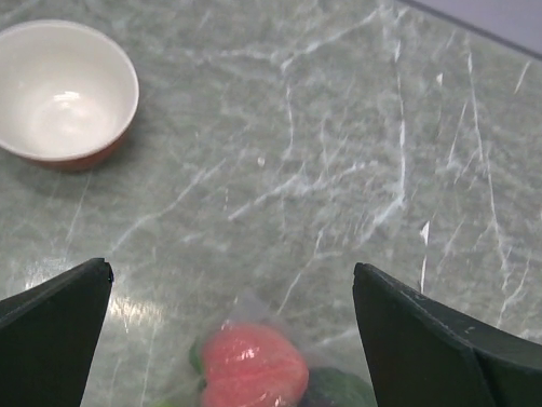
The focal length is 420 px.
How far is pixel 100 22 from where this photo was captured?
0.40 meters

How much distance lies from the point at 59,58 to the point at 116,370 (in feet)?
0.81

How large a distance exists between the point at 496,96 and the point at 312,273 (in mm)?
336

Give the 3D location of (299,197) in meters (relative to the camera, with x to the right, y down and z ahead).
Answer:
(0.026, -0.006, 0.396)

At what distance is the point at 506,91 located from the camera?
1.743 ft

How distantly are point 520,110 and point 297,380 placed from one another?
1.462 ft

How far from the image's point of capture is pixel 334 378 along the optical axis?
295mm

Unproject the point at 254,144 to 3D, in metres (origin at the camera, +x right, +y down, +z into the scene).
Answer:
(-0.016, -0.056, 0.403)

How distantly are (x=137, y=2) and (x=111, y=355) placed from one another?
0.34m

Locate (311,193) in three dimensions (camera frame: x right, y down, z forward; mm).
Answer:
(38, -9, 401)

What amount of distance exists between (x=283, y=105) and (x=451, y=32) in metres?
0.26

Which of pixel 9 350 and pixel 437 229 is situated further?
pixel 437 229

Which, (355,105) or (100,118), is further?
(355,105)

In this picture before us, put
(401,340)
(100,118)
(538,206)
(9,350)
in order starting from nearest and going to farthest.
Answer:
1. (9,350)
2. (401,340)
3. (100,118)
4. (538,206)

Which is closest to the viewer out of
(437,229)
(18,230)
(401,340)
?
(401,340)

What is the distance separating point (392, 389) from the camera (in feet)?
0.36

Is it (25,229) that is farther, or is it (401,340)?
(25,229)

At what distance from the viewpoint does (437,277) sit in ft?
1.34

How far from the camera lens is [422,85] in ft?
1.62

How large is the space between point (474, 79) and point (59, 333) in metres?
0.54

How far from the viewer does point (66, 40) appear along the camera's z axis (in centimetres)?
32.3

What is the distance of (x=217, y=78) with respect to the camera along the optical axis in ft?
1.37

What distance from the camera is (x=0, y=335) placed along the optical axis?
8.1cm
